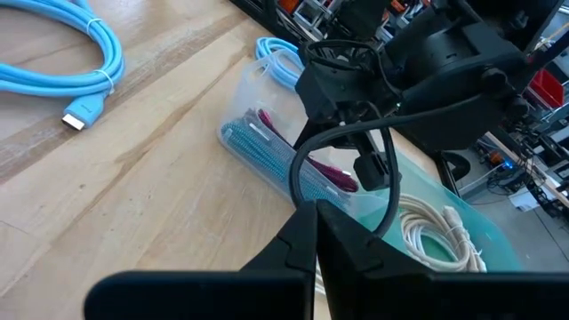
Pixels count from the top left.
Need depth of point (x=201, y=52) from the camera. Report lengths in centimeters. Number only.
40.4

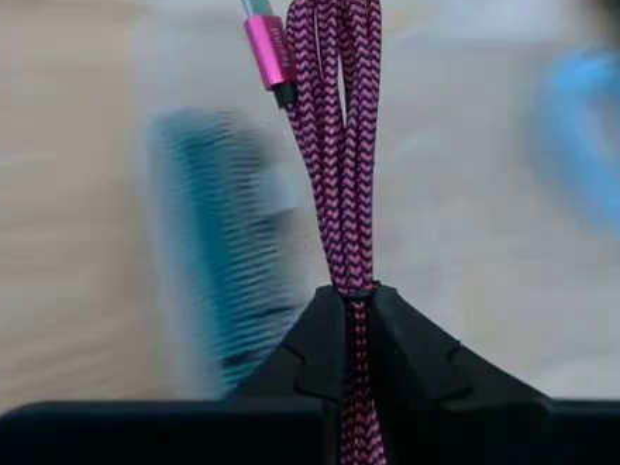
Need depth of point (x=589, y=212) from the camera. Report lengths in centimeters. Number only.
31.4

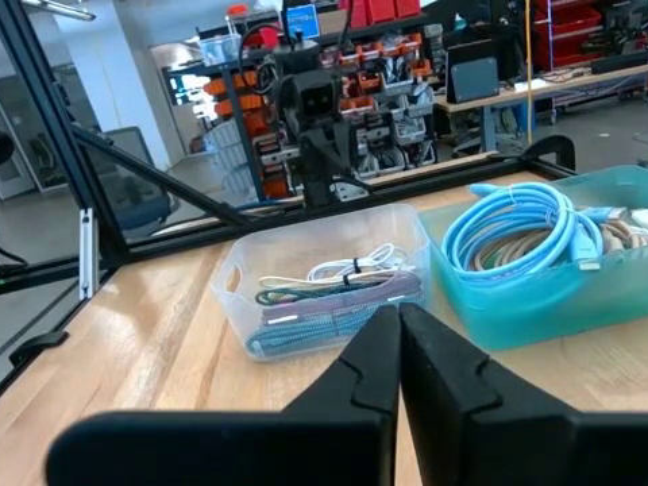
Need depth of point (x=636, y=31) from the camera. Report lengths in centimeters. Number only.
218.0

